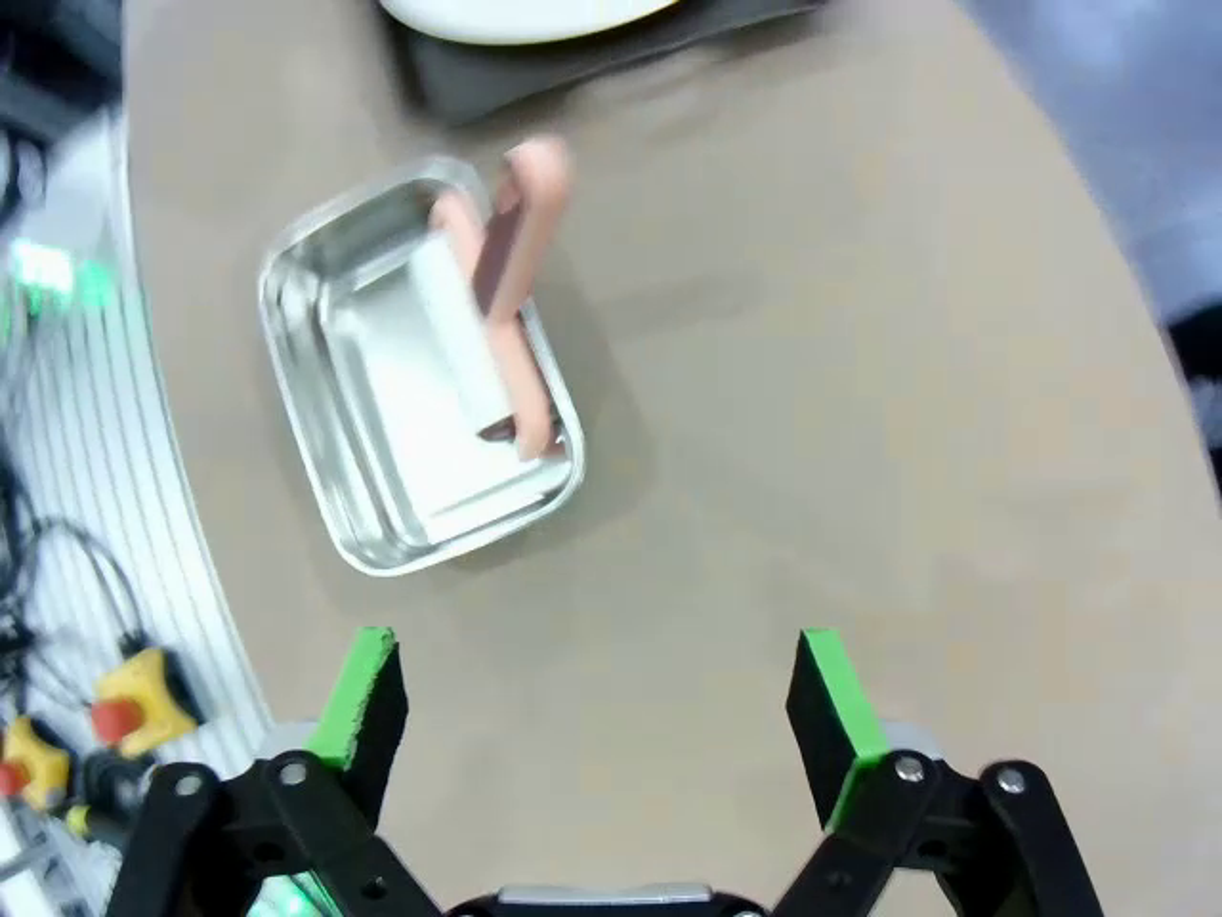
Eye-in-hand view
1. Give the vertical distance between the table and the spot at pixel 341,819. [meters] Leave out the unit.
0.274
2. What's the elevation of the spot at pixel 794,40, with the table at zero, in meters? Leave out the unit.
0.000
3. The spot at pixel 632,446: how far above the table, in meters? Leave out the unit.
0.000
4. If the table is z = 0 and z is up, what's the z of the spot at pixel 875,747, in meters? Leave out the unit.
0.250
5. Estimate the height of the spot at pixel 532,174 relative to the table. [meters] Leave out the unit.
0.157
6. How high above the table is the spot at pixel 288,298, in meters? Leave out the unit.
0.037
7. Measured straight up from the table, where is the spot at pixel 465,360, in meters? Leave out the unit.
0.050
